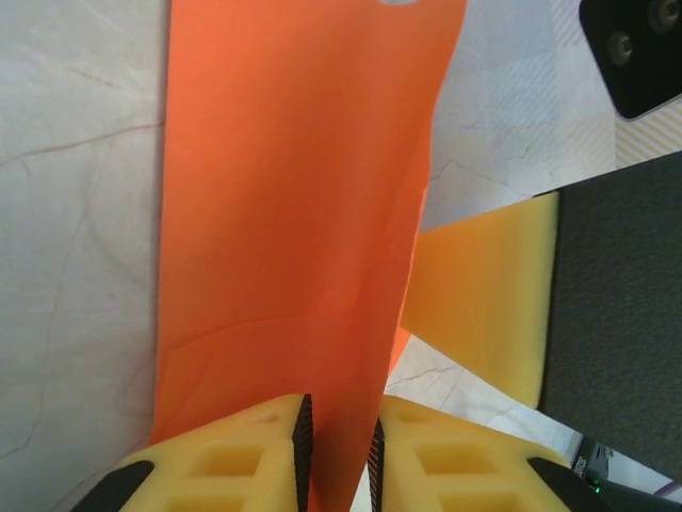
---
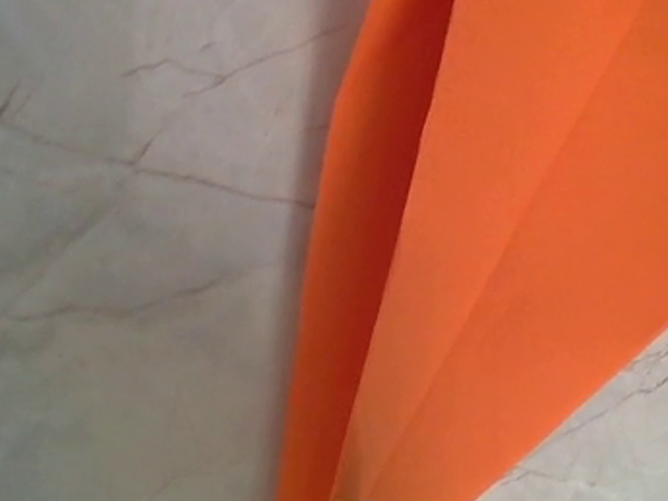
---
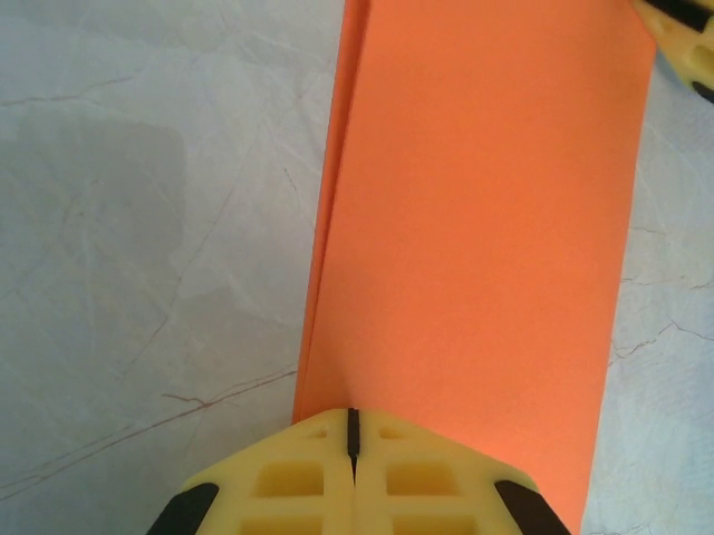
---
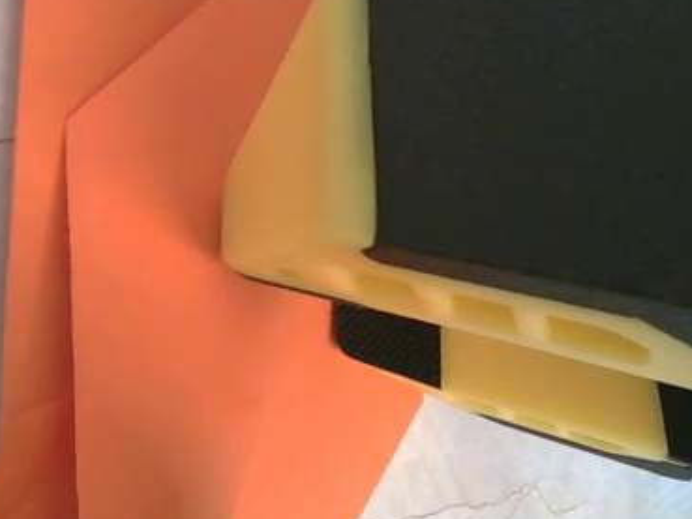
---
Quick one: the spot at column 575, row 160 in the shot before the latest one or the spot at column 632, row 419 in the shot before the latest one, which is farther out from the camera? the spot at column 632, row 419 in the shot before the latest one
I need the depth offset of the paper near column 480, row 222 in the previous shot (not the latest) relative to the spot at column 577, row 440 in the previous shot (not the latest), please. -3.6 cm
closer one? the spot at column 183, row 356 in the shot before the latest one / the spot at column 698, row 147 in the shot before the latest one the spot at column 183, row 356 in the shot before the latest one
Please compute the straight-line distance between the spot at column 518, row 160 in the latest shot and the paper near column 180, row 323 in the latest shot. 6.2 cm
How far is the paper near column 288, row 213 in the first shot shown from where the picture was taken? 10.2 cm
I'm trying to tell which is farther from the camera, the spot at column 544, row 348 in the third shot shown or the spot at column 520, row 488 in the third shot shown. the spot at column 544, row 348 in the third shot shown
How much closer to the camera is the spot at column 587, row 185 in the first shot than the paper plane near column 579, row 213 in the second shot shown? 3.9 cm
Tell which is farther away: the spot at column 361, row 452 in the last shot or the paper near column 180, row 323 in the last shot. the spot at column 361, row 452 in the last shot
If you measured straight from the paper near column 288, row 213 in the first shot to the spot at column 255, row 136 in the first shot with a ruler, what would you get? 2.0 cm
